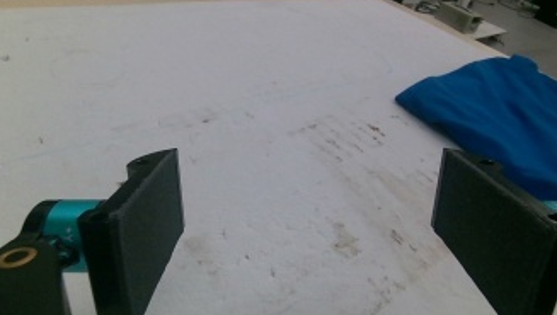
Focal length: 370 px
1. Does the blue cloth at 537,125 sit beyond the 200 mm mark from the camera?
Yes
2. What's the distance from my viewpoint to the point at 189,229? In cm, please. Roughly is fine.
18 cm
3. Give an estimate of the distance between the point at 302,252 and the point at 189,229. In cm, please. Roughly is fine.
6 cm
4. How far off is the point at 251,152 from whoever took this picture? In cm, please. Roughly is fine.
23 cm
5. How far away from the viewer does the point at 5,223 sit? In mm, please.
158 mm
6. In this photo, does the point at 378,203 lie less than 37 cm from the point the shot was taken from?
Yes
